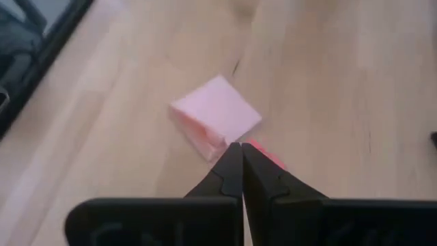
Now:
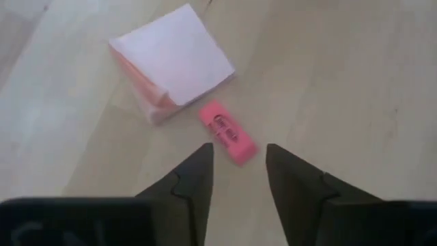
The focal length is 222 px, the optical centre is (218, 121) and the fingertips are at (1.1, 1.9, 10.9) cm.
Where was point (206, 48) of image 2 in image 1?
[240, 104]
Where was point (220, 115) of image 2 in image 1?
[259, 149]
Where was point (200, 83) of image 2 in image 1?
[240, 128]
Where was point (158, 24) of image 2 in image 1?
[204, 90]
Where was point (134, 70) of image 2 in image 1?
[195, 122]
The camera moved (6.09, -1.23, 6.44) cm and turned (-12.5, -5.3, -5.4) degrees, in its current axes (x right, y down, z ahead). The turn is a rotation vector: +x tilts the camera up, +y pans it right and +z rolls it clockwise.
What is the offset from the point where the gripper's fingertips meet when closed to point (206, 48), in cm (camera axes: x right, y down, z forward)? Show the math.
Same point in image 1: (240, 104)
Lens distortion: small
Corrected for the turn = (240, 104) rotated by (12.5, 5.3, 5.4) degrees = (266, 56)
Parallax in x = 266 - 206 = 60 px
Pixels from centre = 266 - 218 = 48 px
Depth = (focal length * move right - pixels from centre * move ahead) / parallax = (222 * 6.09 - 48 * 6.44) / 60 = (1351.98 - 309.12) / 60 = 1042.86 / 60 = 17.4 cm
Right of the camera = (x - centre x) * depth / focal length = (206 - 218) * 17.4 / 222 = -0.9 cm
Down from the camera = (y - centre y) * depth / focal length = (48 - 121) * 17.4 / 222 = -5.7 cm
From the fingertips = (right, down, depth) - fingertips = (-0.9, -5.7, 17.4) - (1.1, 1.9, 10.9) = (-2.0, -7.6, 6.5) cm
Between the fingers? no
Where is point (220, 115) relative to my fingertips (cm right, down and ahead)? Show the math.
Same point in image 1: (259, 149)
Lens distortion: small
Corrected for the turn = (259, 149) rotated by (12.5, 5.3, 5.4) degrees = (280, 105)
Parallax in x = 280 - 220 = 60 px
Pixels from centre = 280 - 218 = 62 px
Depth = (focal length * move right - pixels from centre * move ahead) / parallax = (222 * 6.09 - 62 * 6.44) / 60 = (1351.98 - 399.28) / 60 = 952.7 / 60 = 15.9 cm
Right of the camera = (x - centre x) * depth / focal length = (220 - 218) * 15.9 / 222 = 0.1 cm
Down from the camera = (y - centre y) * depth / focal length = (115 - 121) * 15.9 / 222 = -0.4 cm
From the fingertips = (right, down, depth) - fingertips = (0.1, -0.4, 15.9) - (1.1, 1.9, 10.9) = (-1.0, -2.3, 5.0) cm
Between the fingers? no
